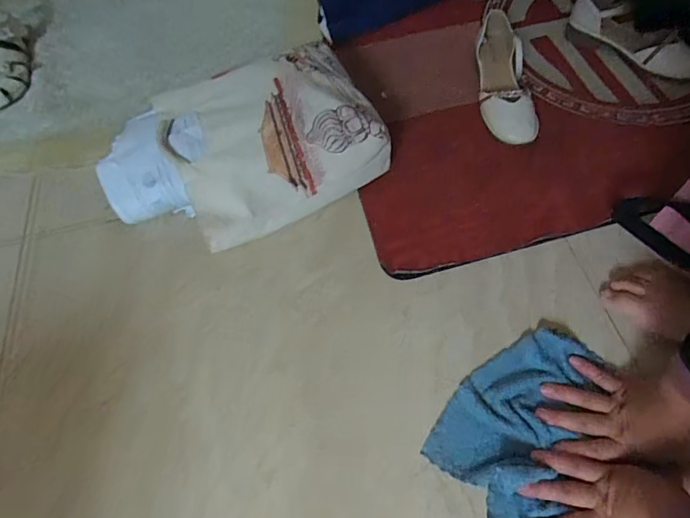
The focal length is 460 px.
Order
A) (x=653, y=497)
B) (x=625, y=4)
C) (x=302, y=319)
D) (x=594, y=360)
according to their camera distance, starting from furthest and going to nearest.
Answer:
(x=625, y=4) → (x=302, y=319) → (x=594, y=360) → (x=653, y=497)

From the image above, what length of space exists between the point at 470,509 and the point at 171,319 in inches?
17.46

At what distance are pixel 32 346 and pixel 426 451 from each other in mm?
511

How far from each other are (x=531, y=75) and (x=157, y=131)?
61.7 centimetres

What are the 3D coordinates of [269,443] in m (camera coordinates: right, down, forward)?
(-0.085, 0.212, 0.576)

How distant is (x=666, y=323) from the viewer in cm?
55.3

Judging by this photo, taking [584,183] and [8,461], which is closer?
[8,461]

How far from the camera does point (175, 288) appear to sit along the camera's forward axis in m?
0.676

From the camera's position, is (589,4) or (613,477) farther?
(589,4)

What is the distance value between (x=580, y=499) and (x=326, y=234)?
44.0 cm

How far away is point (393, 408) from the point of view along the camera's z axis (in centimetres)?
58.0

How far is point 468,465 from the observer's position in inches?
21.06

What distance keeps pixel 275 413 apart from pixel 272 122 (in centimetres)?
38.6

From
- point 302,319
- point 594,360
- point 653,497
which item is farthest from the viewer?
point 302,319

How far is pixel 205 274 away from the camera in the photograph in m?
0.677

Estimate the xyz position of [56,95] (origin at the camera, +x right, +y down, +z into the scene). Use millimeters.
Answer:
(-530, -305, 865)

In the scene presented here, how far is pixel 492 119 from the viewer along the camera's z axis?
71.1 centimetres

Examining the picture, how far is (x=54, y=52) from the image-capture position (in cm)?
92.1

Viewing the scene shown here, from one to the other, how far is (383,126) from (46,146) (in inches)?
22.77

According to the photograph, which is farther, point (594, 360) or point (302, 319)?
point (302, 319)

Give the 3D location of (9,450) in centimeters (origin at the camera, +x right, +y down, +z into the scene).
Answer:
(-39.0, 22.0, 60.0)

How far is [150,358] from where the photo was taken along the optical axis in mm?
658

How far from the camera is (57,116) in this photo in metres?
0.838
